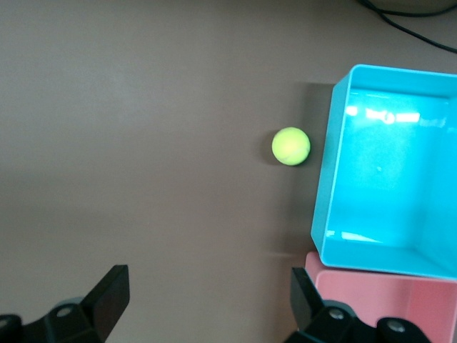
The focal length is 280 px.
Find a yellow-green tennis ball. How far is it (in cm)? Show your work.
Location: (291, 146)
Endpoints: (271, 146), (310, 146)
Apparent size = 310 - 271 = 39 px
Actual size ~ 6.6 cm
Depth = focal length * actual size / apparent size = 280 * 6.6 / 39 = 47.4 cm
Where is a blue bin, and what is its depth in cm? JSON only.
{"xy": [386, 186], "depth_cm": 53.3}
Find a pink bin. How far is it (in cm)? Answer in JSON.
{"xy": [386, 300], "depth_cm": 56.1}
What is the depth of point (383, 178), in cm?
53.1
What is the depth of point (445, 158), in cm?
50.7
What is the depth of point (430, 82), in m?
0.441
